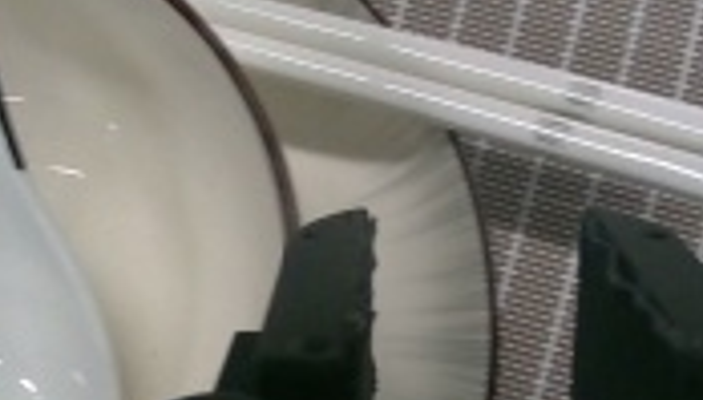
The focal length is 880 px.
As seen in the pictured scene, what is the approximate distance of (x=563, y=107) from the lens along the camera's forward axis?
0.497 ft

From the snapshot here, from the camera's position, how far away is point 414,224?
0.172 m

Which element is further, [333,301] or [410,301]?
[410,301]

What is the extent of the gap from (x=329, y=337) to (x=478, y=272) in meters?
0.081

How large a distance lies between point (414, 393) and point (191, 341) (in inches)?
1.78

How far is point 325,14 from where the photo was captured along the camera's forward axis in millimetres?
172

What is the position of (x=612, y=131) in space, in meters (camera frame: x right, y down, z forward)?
(0.045, -0.012, 0.151)

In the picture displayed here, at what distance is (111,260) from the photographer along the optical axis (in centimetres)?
17.9

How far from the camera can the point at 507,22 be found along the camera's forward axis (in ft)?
0.638

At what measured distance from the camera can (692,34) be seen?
0.190m

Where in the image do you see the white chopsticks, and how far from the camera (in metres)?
(494, 90), 0.154 metres

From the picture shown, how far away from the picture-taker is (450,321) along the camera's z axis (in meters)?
0.163

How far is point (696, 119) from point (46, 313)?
0.116 m

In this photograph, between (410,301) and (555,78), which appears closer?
(555,78)

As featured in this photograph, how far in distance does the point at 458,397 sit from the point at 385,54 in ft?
0.211

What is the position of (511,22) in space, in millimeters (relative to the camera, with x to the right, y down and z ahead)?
(36, -39, 194)

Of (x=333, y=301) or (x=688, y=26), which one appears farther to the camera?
(x=688, y=26)

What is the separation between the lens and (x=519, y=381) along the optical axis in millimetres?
181
